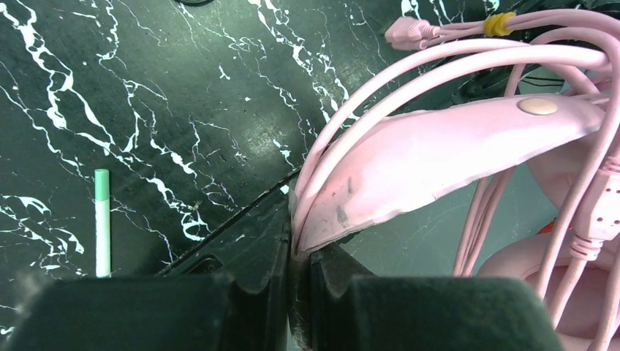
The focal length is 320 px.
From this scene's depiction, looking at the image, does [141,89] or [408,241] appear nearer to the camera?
[141,89]

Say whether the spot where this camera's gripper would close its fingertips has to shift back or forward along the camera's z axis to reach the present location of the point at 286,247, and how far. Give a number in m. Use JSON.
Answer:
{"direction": "back", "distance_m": 0.052}

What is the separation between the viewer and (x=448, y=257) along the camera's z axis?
19.16 inches

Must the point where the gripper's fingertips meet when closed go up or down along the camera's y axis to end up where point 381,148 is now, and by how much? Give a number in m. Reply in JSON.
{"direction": "up", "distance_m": 0.028}

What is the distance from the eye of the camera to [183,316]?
0.031m

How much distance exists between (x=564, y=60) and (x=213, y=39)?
0.293m

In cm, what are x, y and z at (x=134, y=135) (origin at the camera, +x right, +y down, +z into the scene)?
(-17.1, -4.3, 31.6)

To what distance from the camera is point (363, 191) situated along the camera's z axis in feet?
0.330

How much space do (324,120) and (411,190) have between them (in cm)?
28.3

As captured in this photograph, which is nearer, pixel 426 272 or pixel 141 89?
pixel 141 89

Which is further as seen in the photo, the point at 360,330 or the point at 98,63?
the point at 98,63

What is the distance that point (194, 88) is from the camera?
321 mm

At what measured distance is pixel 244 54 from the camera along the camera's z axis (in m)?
0.325

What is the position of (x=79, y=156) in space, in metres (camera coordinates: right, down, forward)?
(-0.221, -0.021, 0.307)

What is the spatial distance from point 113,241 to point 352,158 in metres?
0.327

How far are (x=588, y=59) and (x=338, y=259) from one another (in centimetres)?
10.3

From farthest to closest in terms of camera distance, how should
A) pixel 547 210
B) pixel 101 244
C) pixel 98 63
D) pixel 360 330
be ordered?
pixel 547 210 → pixel 101 244 → pixel 98 63 → pixel 360 330

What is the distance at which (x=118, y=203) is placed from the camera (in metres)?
0.329

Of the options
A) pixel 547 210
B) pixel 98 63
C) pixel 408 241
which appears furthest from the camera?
pixel 547 210

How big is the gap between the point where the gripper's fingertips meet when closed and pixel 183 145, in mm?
227

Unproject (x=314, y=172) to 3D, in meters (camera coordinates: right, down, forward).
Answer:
(0.003, -0.002, 0.111)

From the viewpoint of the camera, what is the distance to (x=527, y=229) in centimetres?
51.9

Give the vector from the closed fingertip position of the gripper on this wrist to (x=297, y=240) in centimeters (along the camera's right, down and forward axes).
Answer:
(0.0, 0.3, -4.3)

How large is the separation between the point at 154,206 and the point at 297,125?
18.1cm

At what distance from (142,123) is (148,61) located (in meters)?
0.060

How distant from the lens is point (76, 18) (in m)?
0.278

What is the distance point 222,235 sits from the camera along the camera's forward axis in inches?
14.69
